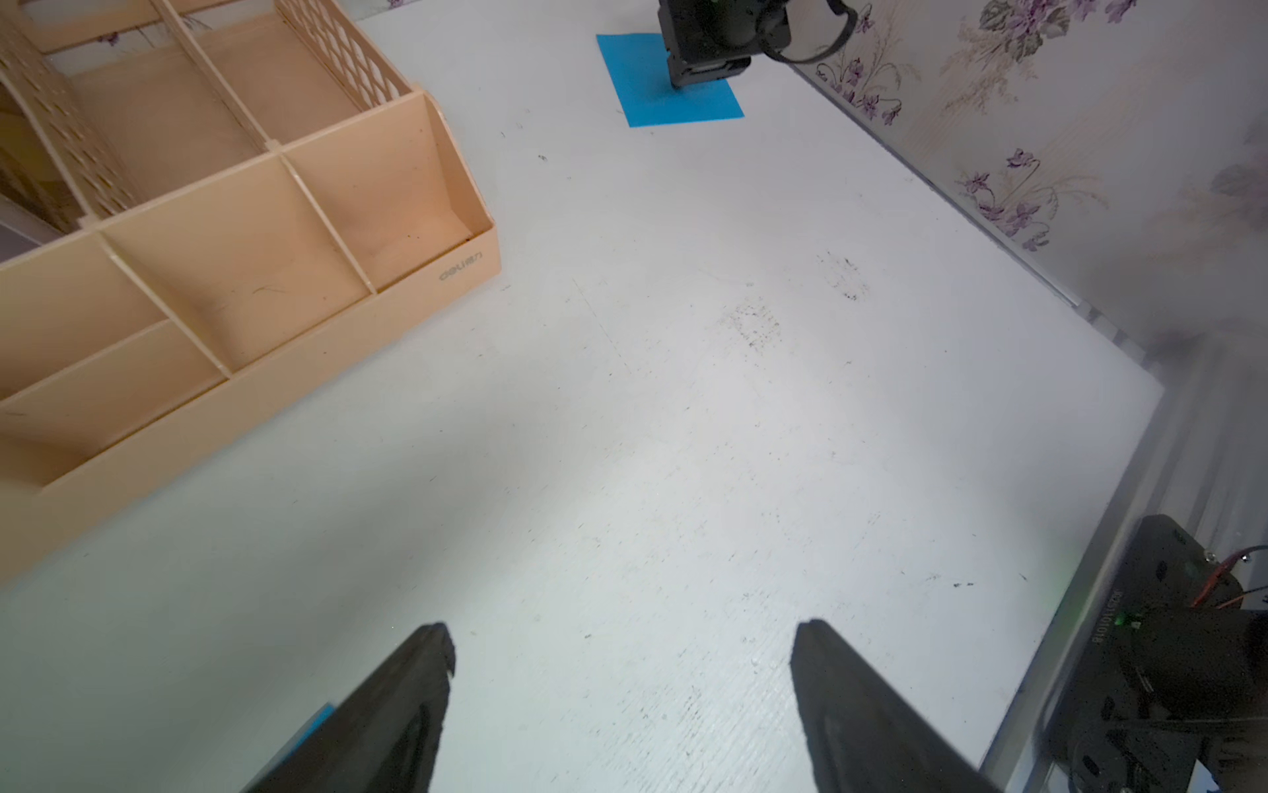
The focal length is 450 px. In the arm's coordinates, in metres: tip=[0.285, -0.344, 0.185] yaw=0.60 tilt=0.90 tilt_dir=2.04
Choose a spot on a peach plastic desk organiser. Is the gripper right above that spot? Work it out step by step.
Peach plastic desk organiser: at (411, 205)
Spot straight below the gripper: (579, 619)
Gap right in the picture: about -0.124 m
Gap up in the picture: about 0.235 m
Picture right, in the arm's axes = (cos(yaw), sin(yaw)) = (cos(0.60), sin(0.60)) = (0.825, 0.565)
Picture up, in the arm's axes = (-sin(yaw), cos(yaw)) = (-0.565, 0.825)
Move = gap right * picture right + gap up * picture up = -0.124 * (0.825, 0.565) + 0.235 * (-0.565, 0.825) = (-0.235, 0.124) m
Target = tip + move = (0.285, -0.344) + (-0.235, 0.124) = (0.050, -0.220) m
Distance to move = sqrt((-0.235)^2 + 0.124^2) = 0.266 m
Lined up (within 0.02 m)? 0.266 >= 0.02, so no
